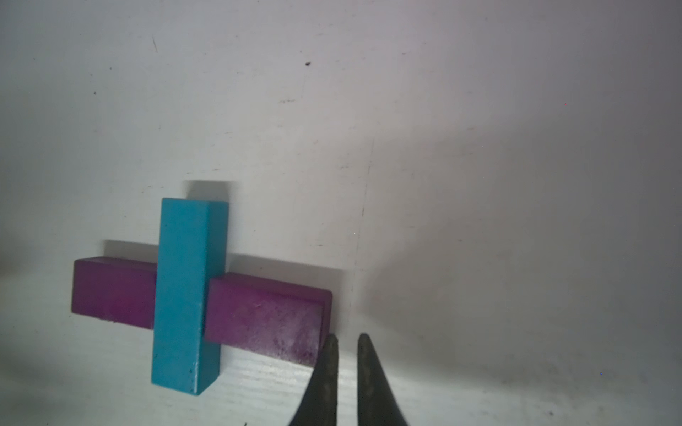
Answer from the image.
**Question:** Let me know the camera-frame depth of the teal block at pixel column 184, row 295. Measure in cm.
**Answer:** 12.0 cm

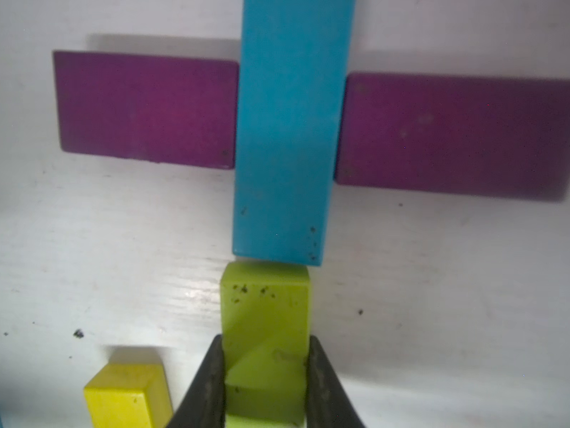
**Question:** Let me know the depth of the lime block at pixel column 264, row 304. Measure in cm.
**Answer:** 7.6 cm

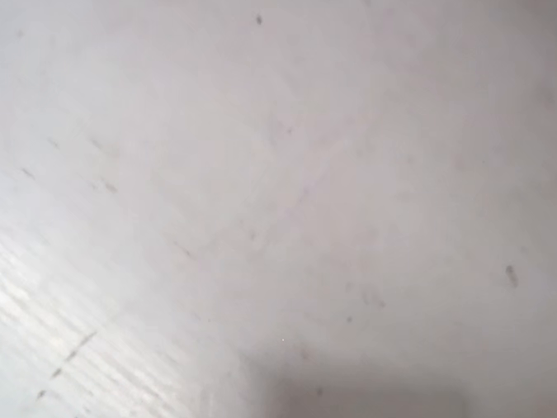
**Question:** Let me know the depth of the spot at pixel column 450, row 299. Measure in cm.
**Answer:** 10.6 cm

